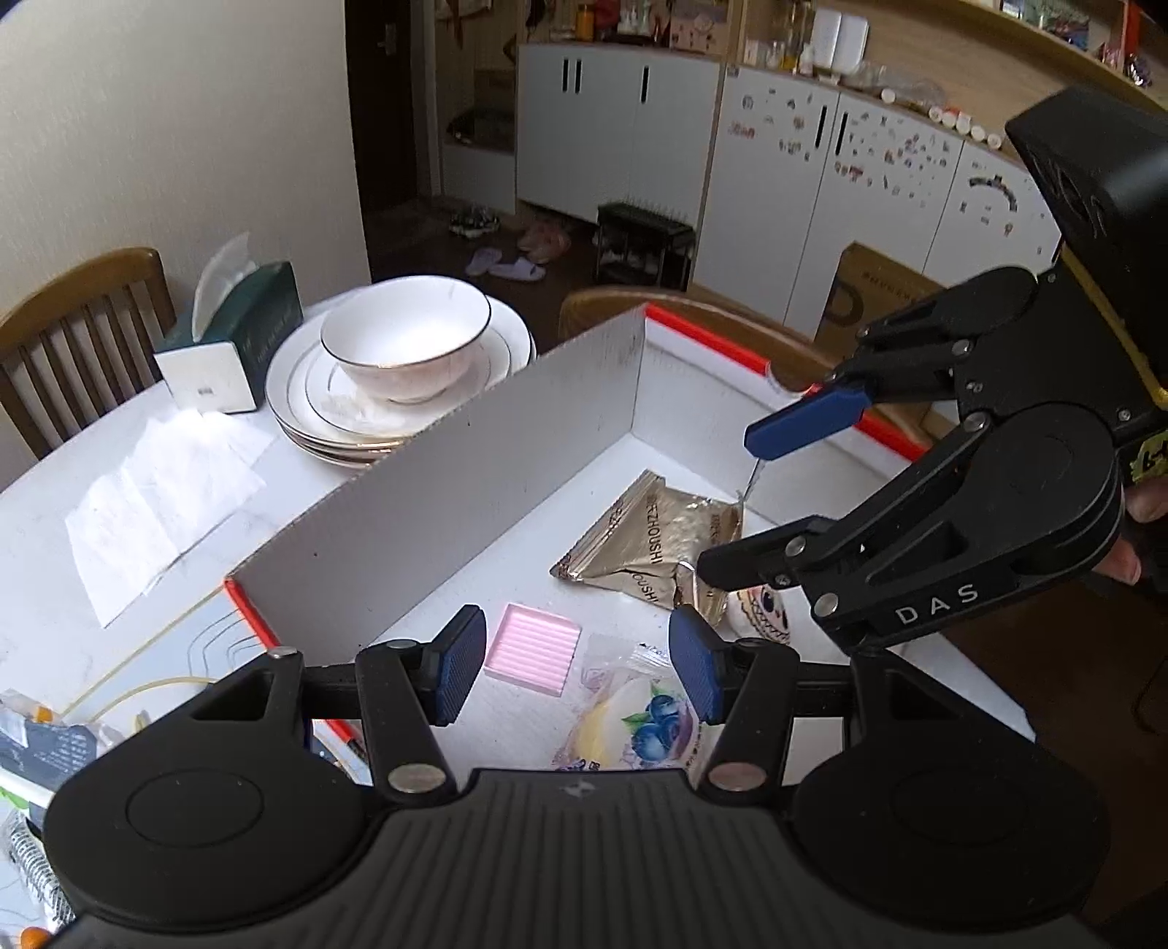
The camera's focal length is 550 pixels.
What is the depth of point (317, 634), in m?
0.24
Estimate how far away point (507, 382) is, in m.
0.27
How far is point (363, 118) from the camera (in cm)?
220.6
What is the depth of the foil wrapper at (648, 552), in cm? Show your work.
Real size: about 6.4 cm
Edge pixels: (635, 596), (668, 487)
Size in pixels = sqrt((668 - 635)^2 + (596 - 487)^2) = 114 px
Distance = focal length * real size / size in pixels = 550 * 6.4 / 114 = 30.9 cm
